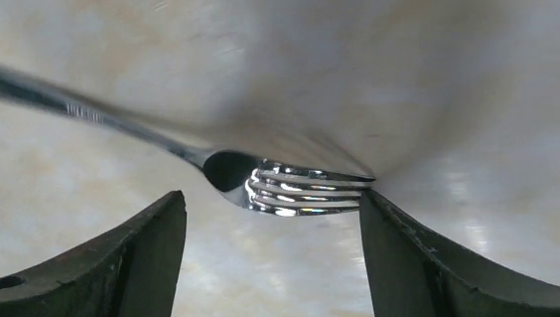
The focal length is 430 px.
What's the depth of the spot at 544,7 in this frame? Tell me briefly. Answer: Looks like 10 cm.
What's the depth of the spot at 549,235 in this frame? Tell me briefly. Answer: Looks like 14 cm.
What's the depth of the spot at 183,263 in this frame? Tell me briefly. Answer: Looks like 21 cm.
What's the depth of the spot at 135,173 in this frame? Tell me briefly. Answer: Looks like 18 cm.
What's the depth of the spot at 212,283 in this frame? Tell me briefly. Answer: Looks like 22 cm.
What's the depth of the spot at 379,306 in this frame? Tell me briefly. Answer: Looks like 12 cm.
